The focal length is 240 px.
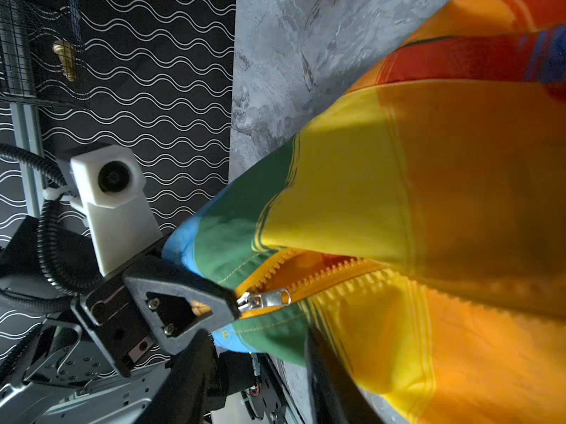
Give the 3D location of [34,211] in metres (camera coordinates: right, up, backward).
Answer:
(-0.490, 0.001, -0.414)

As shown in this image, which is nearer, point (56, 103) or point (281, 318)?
point (281, 318)

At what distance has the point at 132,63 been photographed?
1.509ft

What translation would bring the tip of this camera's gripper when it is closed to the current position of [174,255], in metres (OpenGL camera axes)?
(-0.060, 0.021, -0.056)

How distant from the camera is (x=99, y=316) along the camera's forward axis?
0.442ft

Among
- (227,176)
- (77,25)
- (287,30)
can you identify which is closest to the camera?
(287,30)

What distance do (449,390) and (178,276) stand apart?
150 millimetres

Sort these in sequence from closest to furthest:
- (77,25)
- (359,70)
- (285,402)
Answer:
(359,70) < (285,402) < (77,25)

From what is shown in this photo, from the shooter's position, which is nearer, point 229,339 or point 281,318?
point 281,318

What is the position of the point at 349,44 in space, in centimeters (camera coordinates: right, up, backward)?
(5.9, 14.4, -22.3)

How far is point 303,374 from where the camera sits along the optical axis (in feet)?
1.06

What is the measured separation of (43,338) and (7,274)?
0.08 metres

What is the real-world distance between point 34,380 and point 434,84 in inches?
14.36

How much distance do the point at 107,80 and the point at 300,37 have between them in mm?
416

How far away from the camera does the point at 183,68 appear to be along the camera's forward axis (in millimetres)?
510

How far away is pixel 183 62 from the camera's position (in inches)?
19.98

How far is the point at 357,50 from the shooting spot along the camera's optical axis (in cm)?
21.5

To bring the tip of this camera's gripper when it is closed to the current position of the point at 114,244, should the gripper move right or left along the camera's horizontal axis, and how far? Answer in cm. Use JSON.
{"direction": "left", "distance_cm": 10.4}

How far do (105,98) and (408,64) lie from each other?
559 mm

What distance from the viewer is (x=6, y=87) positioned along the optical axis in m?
0.36

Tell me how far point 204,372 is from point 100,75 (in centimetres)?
58.3

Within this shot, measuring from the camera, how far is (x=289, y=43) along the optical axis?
1.013 feet

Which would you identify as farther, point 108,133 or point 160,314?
point 108,133

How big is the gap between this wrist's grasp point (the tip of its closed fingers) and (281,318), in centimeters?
2.7

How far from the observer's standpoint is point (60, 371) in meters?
0.20

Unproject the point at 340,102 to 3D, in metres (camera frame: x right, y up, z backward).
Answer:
(0.033, 0.062, -0.147)

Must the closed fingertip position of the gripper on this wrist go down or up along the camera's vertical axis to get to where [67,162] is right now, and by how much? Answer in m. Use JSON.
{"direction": "up", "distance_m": 0.076}
